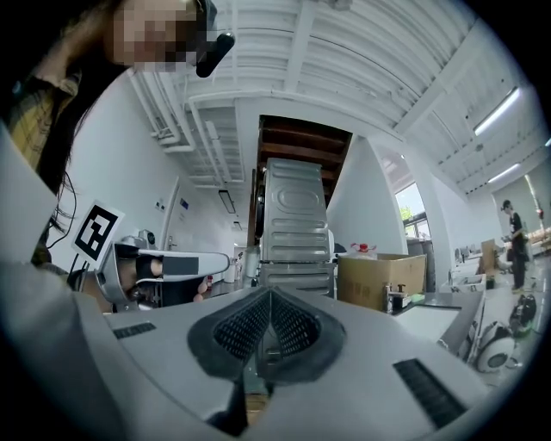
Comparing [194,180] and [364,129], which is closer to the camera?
[364,129]

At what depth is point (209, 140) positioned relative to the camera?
1433 mm

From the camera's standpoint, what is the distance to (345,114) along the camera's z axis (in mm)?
1098

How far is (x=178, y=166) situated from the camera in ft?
5.794

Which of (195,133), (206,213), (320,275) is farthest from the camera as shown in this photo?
(206,213)

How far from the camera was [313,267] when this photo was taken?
804 millimetres

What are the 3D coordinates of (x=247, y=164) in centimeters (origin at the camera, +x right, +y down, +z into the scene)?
(-40.3, -88.9, 187.4)

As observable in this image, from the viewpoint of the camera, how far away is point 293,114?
116.6cm

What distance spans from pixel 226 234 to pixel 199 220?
1140 mm

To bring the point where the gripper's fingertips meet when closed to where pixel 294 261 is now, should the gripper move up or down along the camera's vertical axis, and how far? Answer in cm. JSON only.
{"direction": "down", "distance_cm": 19.9}

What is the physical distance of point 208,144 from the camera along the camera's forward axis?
4.692 feet

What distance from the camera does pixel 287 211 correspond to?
88.9 centimetres

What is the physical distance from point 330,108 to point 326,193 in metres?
1.220

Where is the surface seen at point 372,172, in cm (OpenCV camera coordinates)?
(116.3, -58.2, 126.3)

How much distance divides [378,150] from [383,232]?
1.041 meters

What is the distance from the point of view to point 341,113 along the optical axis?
1.098 m

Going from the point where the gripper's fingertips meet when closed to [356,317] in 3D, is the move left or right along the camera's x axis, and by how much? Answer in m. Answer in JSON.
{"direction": "right", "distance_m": 0.055}

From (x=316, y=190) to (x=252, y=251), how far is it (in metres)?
1.150

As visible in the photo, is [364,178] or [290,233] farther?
[364,178]

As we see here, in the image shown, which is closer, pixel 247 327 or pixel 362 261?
pixel 247 327

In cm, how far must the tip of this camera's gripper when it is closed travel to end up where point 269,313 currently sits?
2.8

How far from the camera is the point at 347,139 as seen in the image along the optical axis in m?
1.468

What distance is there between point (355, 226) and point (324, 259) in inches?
39.36

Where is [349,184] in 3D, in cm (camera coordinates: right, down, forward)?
(107.3, -52.5, 163.9)

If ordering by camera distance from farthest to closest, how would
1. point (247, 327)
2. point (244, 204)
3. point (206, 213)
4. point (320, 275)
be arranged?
1. point (244, 204)
2. point (206, 213)
3. point (320, 275)
4. point (247, 327)

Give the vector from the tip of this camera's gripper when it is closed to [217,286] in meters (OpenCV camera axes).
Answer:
(-1.480, 1.648, 2.959)

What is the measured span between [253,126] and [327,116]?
0.851m
